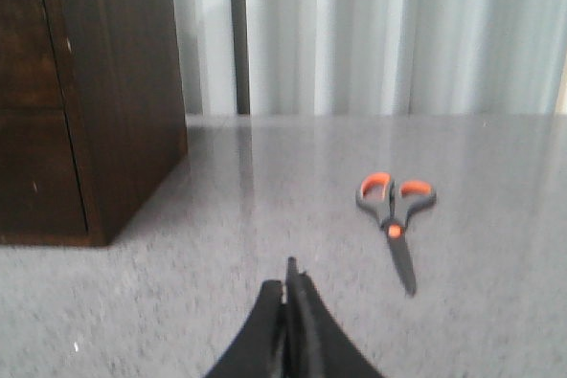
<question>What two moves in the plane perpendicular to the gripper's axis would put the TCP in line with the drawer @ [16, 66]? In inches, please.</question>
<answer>left: 7.5 in, then up: 1.2 in</answer>
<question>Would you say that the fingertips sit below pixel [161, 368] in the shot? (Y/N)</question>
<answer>N</answer>
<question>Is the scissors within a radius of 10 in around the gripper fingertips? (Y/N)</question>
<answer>N</answer>
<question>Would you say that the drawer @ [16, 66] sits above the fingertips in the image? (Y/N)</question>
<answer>Y</answer>
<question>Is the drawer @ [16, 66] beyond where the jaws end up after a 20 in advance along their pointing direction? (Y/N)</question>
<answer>N</answer>
